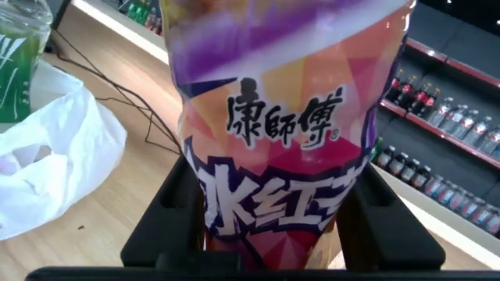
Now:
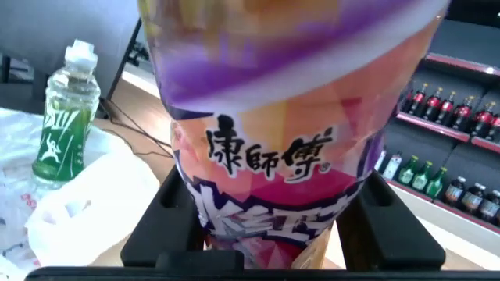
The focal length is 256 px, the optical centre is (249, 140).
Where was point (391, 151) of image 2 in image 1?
hidden
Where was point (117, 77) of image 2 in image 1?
[66, 1]
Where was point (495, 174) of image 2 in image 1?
[417, 146]
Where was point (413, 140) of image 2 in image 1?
hidden
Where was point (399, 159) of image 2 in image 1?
hidden
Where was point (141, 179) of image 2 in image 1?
[106, 127]
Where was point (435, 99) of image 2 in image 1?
hidden
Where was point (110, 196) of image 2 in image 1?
[73, 144]
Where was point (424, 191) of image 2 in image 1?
hidden
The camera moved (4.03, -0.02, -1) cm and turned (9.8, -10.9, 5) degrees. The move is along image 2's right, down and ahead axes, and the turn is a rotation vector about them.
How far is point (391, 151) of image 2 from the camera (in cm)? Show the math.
In image 1: hidden, so can't triangulate
Depth by eye ≈ 184.0 cm
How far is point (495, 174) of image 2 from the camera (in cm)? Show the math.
In image 1: (417, 146)
Lens distortion: small
Without the rotation = (417, 146) rotated by (-9.8, 10.9, -5) degrees = (503, 175)
Disparity in x = 503 - 495 = 8 px, too small to triangulate
Depth by eye ≈ 153.4 cm
